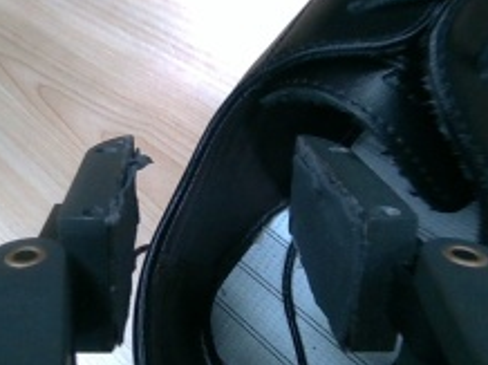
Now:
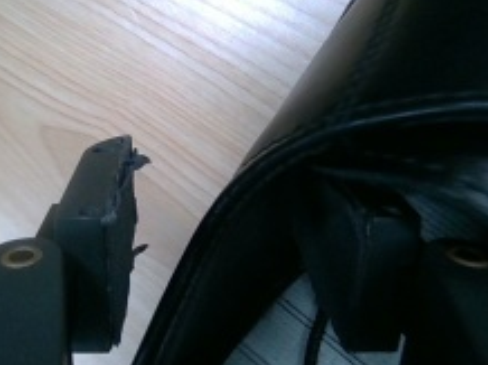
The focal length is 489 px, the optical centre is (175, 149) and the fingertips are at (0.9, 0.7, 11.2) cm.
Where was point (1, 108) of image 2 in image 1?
[71, 120]
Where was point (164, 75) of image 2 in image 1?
[193, 90]
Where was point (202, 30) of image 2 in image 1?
[221, 57]
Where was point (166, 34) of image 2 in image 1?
[195, 61]
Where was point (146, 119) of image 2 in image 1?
[180, 123]
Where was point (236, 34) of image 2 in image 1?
[245, 59]
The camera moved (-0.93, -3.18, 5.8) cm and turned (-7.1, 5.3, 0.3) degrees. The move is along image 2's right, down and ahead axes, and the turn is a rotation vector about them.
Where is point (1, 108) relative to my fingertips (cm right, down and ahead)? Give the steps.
Same point in image 1: (71, 120)
Lens distortion: small
Without the rotation = (71, 120) rotated by (7.1, -5.3, -0.3) degrees = (20, 58)
Disparity in y = 58 − 108 = -50 px
Pixels from centre = 58 − 149 = -91 px
Depth = (focal length × move down − pixels from centre × move ahead) / disparity = (489 × (-3.18) − (-91) × 5.8) / (-50) = (-1555.02 − (-527.8)) / (-50) = -1027.22 / (-50) = 20.5 cm
Right of the camera = (x − centre x) × depth / focal length = (1 − 175) × 20.5 / 489 = -7.3 cm
Down from the camera = (y − centre y) × depth / focal length = (108 − 149) × 20.5 / 489 = -1.7 cm
Offset = (right, down, depth) − fingertips = (-7.3, -1.7, 20.5) − (0.9, 0.7, 11.2) = (-8.2, -2.4, 9.3) cm
Is that point where the fingertips would close? no
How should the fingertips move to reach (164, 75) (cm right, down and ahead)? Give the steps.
Same point in image 1: (193, 90)
Lens distortion: small
Without the rotation = (193, 90) rotated by (7.1, -5.3, -0.3) degrees = (147, 27)
Disparity in y = 27 − 75 = -48 px
Pixels from centre = 27 − 149 = -122 px
Depth = (focal length × move down − pixels from centre × move ahead) / disparity = (489 × (-3.18) − (-122) × 5.8) / (-48) = (-1555.02 − (-707.6)) / (-48) = -847.42 / (-48) = 17.7 cm
Right of the camera = (x − centre x) × depth / focal length = (164 − 175) × 17.7 / 489 = -0.4 cm
Down from the camera = (y − centre y) × depth / focal length = (75 − 149) × 17.7 / 489 = -2.7 cm
Offset = (right, down, depth) − fingertips = (-0.4, -2.7, 17.7) − (0.9, 0.7, 11.2) = (-1.3, -3.4, 6.5) cm
Is that point where the fingertips would close? no
